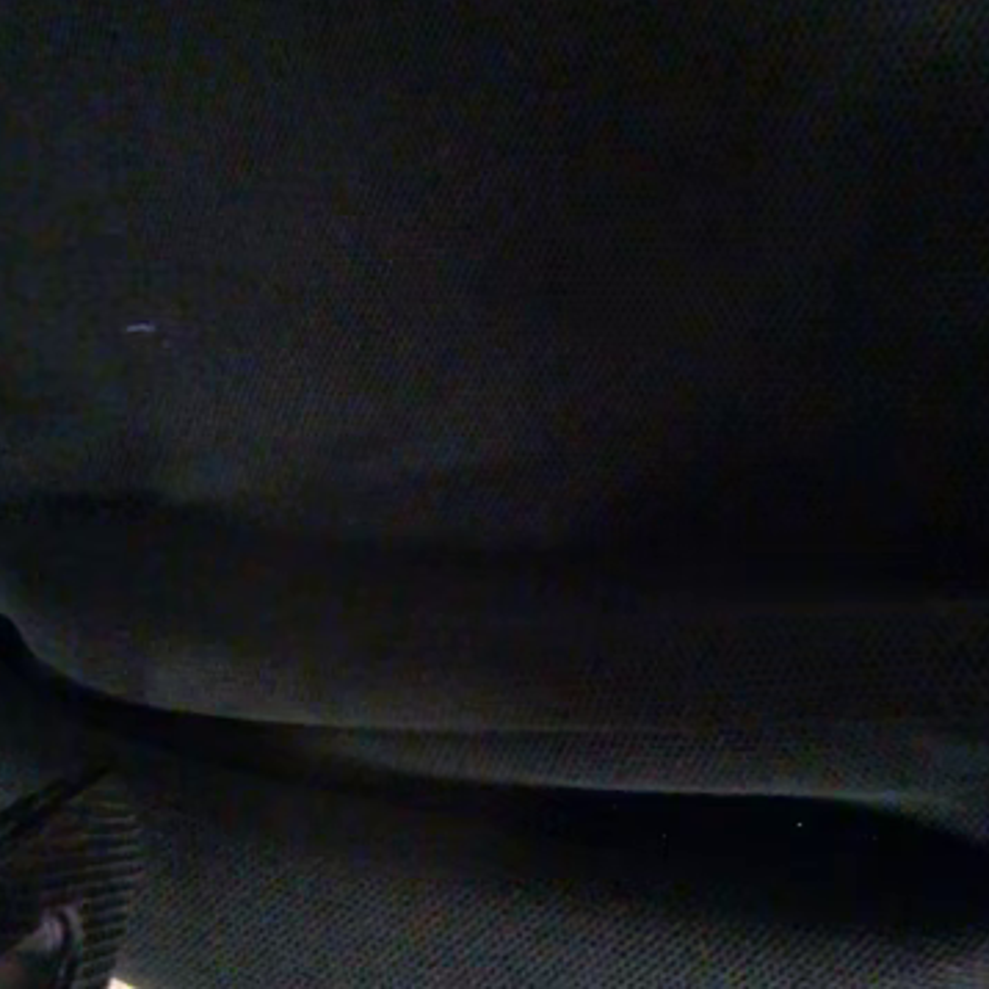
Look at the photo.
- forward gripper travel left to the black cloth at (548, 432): 2.9 centimetres
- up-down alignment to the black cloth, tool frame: up 3.2 centimetres
